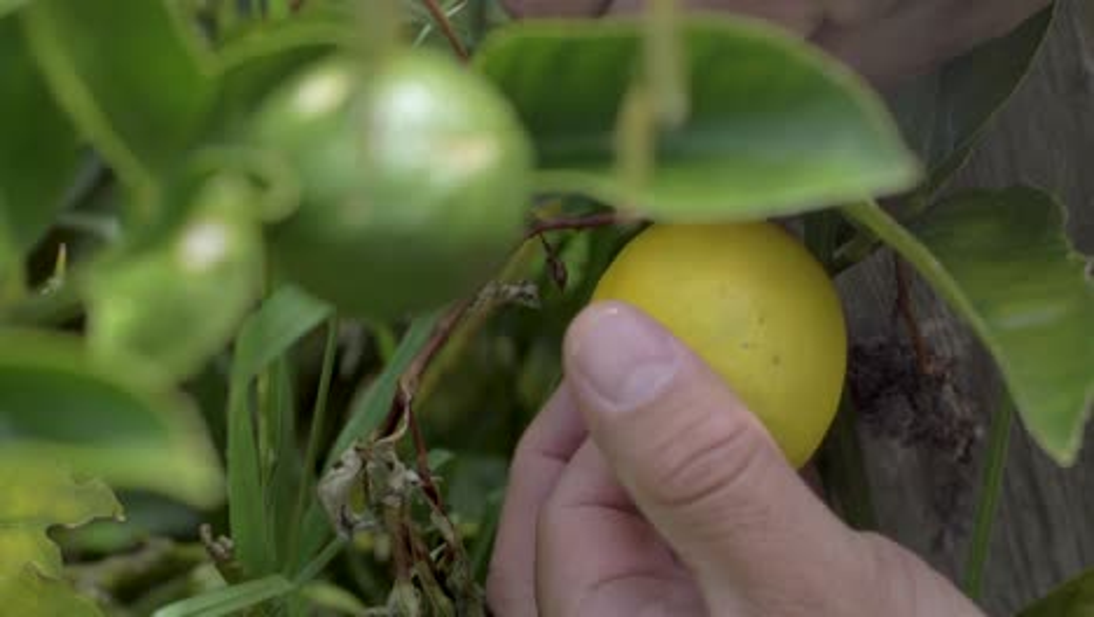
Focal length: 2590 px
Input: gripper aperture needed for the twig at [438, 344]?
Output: Maybe 0.4 cm.
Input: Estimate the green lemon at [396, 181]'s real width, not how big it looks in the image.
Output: Around 4.3 cm across.
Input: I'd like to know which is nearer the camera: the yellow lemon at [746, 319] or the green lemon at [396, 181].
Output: The closer one is the green lemon.
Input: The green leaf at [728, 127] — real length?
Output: It's 7.4 cm long.
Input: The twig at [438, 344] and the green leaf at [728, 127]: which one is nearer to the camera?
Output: The closer one is the green leaf.
